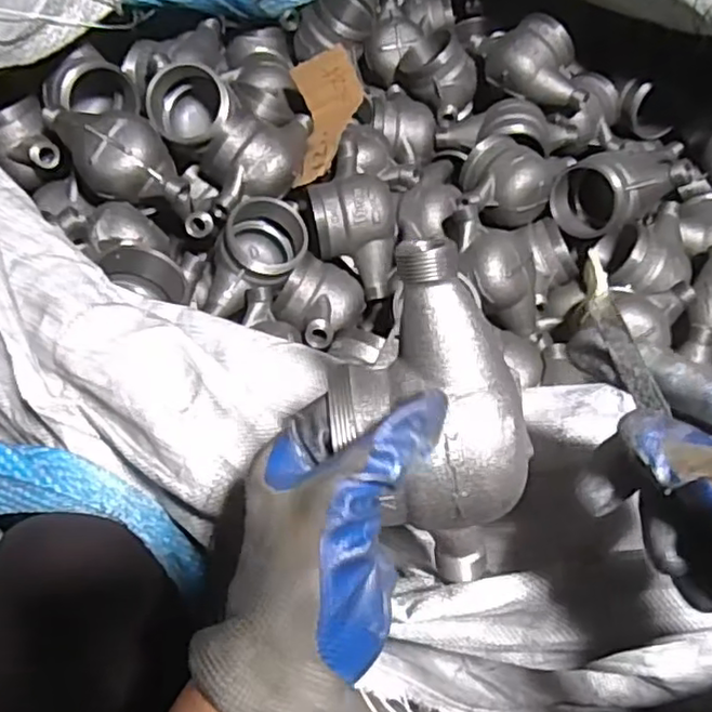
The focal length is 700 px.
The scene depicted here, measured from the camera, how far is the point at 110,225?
2.028ft

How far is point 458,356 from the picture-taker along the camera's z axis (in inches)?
11.30

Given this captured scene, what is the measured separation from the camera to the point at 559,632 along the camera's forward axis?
0.40 metres

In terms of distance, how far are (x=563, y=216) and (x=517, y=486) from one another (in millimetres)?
515

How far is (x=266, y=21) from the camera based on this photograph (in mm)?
818

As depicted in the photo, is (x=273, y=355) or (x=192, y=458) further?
(x=273, y=355)

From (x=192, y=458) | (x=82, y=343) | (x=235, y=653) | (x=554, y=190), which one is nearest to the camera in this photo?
(x=235, y=653)

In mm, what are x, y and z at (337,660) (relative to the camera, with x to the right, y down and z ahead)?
(-7, 115, 264)

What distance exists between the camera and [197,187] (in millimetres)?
723

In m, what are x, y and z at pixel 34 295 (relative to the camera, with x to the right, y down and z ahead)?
(-0.218, -0.041, 0.473)

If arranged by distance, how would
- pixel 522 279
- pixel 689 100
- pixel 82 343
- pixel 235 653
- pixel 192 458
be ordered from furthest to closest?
pixel 689 100, pixel 522 279, pixel 82 343, pixel 192 458, pixel 235 653

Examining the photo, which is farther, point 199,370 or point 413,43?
point 413,43

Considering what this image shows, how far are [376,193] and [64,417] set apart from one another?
36.2 centimetres

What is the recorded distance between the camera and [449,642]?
1.356 ft

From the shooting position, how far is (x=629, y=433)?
0.835ft

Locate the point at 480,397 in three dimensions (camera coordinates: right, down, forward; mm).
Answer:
(51, 17, 285)

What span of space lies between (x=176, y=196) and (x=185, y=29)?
9.69 inches

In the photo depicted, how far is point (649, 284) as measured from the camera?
684 millimetres

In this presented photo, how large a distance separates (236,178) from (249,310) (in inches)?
5.07

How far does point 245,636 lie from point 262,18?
0.75 metres

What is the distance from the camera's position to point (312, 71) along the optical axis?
0.74 m

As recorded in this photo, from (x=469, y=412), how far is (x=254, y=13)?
66.6 centimetres

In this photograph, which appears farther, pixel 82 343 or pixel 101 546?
pixel 82 343
